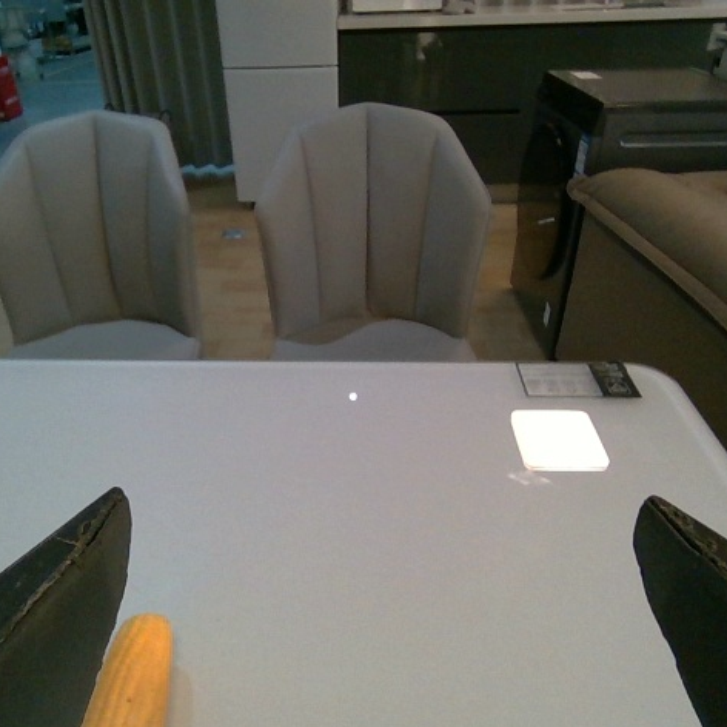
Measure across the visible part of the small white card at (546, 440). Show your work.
Actual span ≈ 9.3 cm
Edges: (516, 440), (599, 440)
Apparent span = 599 − 516 = 83 px
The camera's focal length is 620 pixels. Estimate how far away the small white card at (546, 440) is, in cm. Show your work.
Depth = focal length × actual span ÷ apparent span = 620 × 9.3 ÷ 83 = 69.5 cm
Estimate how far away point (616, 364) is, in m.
0.824
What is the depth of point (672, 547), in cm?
9.0
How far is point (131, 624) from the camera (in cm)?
44.1
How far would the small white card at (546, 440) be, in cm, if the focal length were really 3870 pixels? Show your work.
Depth = focal length × actual span ÷ apparent span = 3870 × 9.3 ÷ 83 = 433.6 cm
